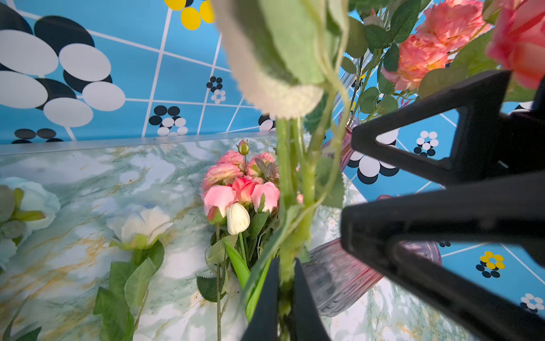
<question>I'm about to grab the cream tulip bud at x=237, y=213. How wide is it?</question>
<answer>3.6 centimetres</answer>
